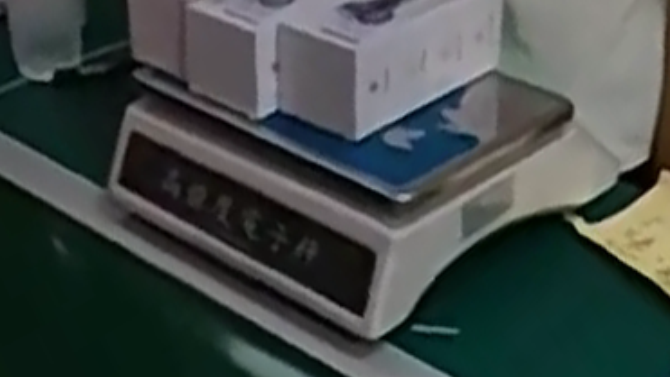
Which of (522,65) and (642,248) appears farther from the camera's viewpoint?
(522,65)

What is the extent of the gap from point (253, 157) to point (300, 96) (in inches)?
2.40

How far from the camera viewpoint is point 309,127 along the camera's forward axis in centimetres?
94.8

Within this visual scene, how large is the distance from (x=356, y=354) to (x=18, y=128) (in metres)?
0.519

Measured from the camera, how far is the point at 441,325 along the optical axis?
0.934 meters

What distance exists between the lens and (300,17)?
36.38 inches

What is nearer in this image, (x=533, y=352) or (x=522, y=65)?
(x=533, y=352)

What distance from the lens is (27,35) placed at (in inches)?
51.25

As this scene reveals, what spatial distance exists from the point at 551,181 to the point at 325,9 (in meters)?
0.204

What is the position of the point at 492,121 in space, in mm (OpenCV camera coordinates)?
(117, -50, 997)

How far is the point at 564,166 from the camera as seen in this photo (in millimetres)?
971

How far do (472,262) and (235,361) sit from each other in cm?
20.4

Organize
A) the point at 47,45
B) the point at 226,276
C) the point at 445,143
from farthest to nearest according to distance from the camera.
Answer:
the point at 47,45 > the point at 226,276 > the point at 445,143

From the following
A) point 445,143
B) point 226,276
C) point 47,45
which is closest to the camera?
point 445,143

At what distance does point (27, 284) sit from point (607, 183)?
1.867 ft

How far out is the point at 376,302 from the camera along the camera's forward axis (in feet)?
2.829

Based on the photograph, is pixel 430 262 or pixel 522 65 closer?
pixel 430 262

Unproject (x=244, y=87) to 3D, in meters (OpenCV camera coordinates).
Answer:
(-0.063, -0.071, 0.939)

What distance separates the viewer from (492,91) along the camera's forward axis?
3.297 feet

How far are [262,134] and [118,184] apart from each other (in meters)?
0.140

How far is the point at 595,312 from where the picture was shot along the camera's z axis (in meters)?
0.972

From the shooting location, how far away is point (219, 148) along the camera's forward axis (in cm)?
97.2

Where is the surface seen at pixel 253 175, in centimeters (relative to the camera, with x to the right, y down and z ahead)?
(-5.7, -0.9, 94.8)
